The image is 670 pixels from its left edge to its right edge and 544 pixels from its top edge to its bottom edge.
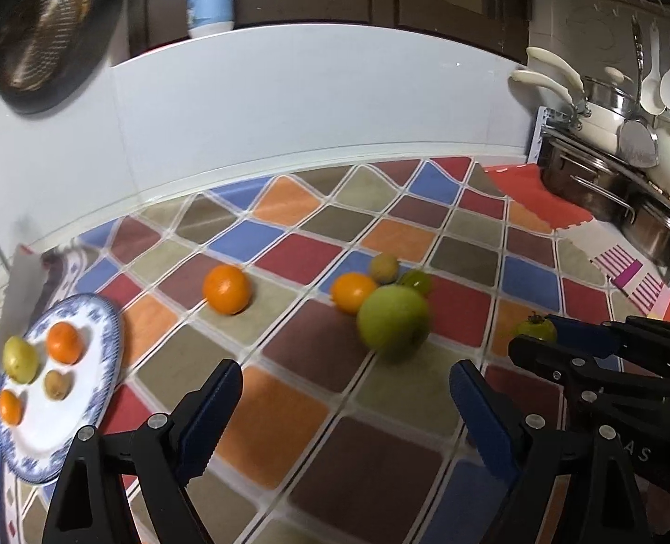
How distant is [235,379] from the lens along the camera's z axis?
10.1 centimetres

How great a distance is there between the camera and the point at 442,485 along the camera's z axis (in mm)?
119

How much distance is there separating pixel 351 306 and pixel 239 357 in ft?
0.297

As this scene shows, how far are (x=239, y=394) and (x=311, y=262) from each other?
18.4 cm

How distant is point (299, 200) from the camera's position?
0.362 m

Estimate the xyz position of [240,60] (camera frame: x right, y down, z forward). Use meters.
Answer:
(-0.117, -0.257, 0.264)

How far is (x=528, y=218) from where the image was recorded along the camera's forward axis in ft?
1.110

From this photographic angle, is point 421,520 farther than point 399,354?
No

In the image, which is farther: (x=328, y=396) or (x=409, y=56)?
(x=409, y=56)

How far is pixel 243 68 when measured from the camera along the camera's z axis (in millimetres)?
272

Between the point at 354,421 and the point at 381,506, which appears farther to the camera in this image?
the point at 354,421

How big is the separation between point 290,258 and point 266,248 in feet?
0.114

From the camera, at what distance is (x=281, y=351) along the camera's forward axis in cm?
19.8

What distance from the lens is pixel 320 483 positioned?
12.6cm

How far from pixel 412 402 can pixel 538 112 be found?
1.941ft

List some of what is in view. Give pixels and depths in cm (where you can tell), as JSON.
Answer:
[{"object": "yellow-green fruit", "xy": [20, 358]}, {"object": "blue-rimmed plate", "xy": [109, 336], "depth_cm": 19.0}, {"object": "big green apple", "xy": [392, 321], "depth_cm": 16.6}, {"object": "chequered bench", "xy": [303, 416], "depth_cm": 16.0}, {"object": "brownish fruit", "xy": [383, 266], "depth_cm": 23.6}, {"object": "brown kiwi-like fruit", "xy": [58, 384]}]

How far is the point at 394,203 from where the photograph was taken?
0.370m

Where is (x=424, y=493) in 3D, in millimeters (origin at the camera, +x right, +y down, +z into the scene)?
(48, 121, 117)
